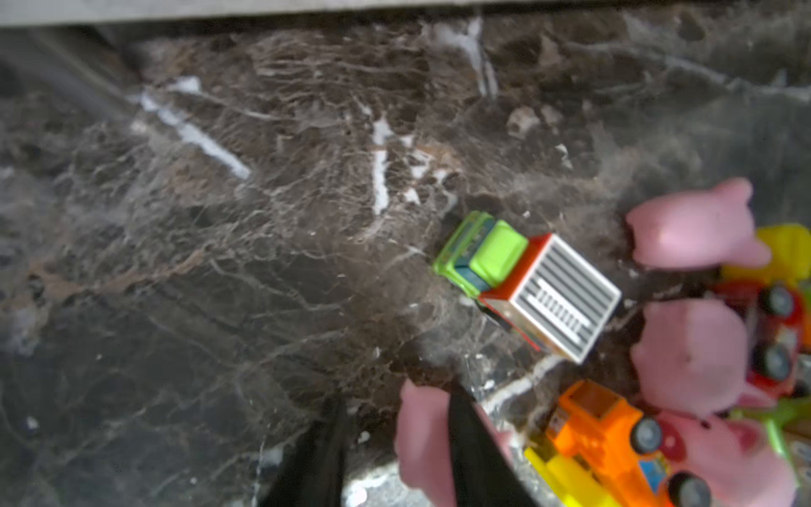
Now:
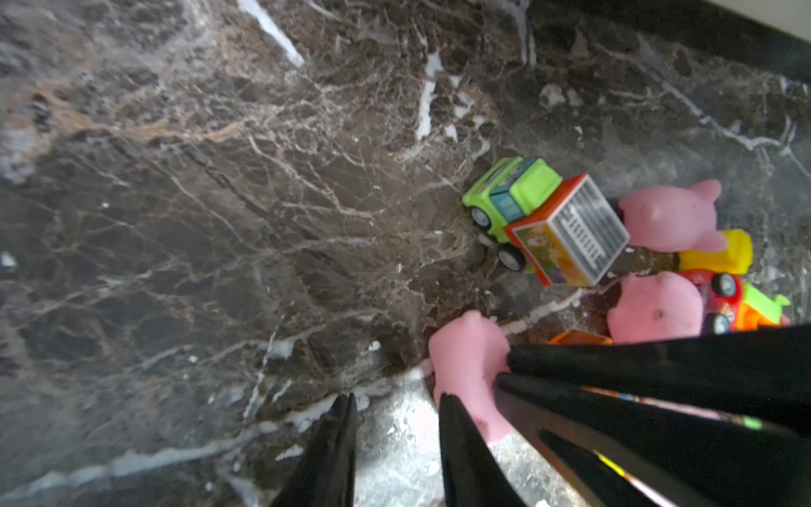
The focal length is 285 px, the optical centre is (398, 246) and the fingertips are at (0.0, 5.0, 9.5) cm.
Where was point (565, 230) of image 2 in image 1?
[533, 307]
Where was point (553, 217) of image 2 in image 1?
[516, 296]
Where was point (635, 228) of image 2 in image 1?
[647, 249]
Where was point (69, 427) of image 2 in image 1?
out of view
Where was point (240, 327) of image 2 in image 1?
[231, 443]
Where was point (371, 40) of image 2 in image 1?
[312, 128]
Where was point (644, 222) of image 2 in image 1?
[655, 243]
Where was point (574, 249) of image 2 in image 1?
[547, 326]
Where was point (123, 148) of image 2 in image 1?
[105, 303]
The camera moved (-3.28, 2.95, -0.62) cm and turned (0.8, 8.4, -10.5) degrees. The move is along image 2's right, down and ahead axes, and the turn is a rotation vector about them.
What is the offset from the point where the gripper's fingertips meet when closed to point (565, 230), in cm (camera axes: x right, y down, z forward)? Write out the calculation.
Same point in image 1: (533, 307)
Lens distortion: small
Without the rotation = (533, 307) rotated by (-0.8, -8.4, 10.5) degrees = (473, 327)
Disparity in y = 327 - 230 = 97 px
Pixels from centre = 327 - 246 = 81 px
Depth = (focal length * move down - pixels from centre * move ahead) / disparity = (285 * 2.95 - 81 * (-0.62)) / 97 = (840.75 - (-50.22)) / 97 = 890.97 / 97 = 9.2 cm
Right of the camera = (x - centre x) * depth / focal length = (565 - 398) * 9.2 / 285 = 5.4 cm
Down from the camera = (y - centre y) * depth / focal length = (230 - 246) * 9.2 / 285 = -0.5 cm
Offset = (right, down, depth) - fingertips = (5.4, -0.5, 9.2) - (0.0, 5.0, 9.5) = (5.4, -5.5, -0.3) cm
Between the fingers? no
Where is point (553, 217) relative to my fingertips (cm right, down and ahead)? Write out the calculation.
Same point in image 1: (516, 296)
Lens distortion: small
Without the rotation = (516, 296) rotated by (-0.8, -8.4, 10.5) degrees = (459, 314)
Disparity in y = 314 - 217 = 97 px
Pixels from centre = 314 - 246 = 68 px
Depth = (focal length * move down - pixels from centre * move ahead) / disparity = (285 * 2.95 - 68 * (-0.62)) / 97 = (840.75 - (-42.16)) / 97 = 882.91 / 97 = 9.1 cm
Right of the camera = (x - centre x) * depth / focal length = (553 - 398) * 9.1 / 285 = 4.9 cm
Down from the camera = (y - centre y) * depth / focal length = (217 - 246) * 9.1 / 285 = -0.9 cm
Offset = (right, down, depth) - fingertips = (4.9, -0.9, 9.1) - (0.0, 5.0, 9.5) = (4.9, -5.9, -0.4) cm
Between the fingers? no
